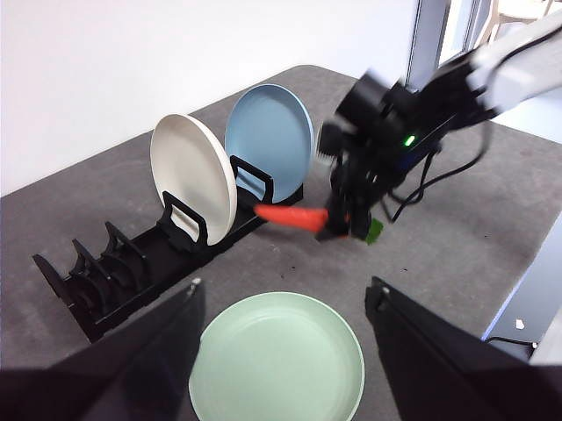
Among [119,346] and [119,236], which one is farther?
[119,236]

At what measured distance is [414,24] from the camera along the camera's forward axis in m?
1.73

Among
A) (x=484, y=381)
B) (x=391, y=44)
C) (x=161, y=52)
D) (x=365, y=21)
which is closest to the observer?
(x=484, y=381)

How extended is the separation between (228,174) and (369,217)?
0.19 meters

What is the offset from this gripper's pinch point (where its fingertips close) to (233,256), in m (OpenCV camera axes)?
(-0.085, 0.045, 0.492)

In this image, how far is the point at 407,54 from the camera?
1.80 metres

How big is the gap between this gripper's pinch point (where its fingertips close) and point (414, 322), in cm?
4.6

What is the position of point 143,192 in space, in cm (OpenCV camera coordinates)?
(-27.3, -3.5, 75.7)

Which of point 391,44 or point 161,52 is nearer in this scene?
point 161,52

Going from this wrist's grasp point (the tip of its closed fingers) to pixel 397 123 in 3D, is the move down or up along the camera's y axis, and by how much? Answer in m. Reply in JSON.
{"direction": "up", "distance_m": 0.121}

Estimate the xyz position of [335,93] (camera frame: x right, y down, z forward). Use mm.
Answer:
(125, -305, 1034)

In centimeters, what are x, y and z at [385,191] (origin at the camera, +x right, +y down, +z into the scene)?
(11.7, -2.3, 47.9)

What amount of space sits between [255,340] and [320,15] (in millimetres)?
1026

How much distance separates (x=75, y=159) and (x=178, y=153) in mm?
346

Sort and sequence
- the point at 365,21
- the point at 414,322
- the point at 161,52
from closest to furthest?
1. the point at 414,322
2. the point at 161,52
3. the point at 365,21

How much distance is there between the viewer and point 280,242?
644mm

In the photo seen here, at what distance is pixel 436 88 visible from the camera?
1.334ft

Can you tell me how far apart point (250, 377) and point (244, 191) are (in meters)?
0.34

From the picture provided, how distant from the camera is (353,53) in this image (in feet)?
4.70

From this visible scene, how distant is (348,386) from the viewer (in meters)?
0.46

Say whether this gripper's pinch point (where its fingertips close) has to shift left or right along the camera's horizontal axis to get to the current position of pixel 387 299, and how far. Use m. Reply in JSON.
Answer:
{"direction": "right", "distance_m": 0.029}

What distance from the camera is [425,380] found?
0.09 metres

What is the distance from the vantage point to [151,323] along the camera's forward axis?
0.10 meters

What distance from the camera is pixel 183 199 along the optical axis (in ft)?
2.13

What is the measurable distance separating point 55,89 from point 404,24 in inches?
53.56

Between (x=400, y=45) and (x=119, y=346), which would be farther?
(x=400, y=45)

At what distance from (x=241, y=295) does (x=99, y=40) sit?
573 mm
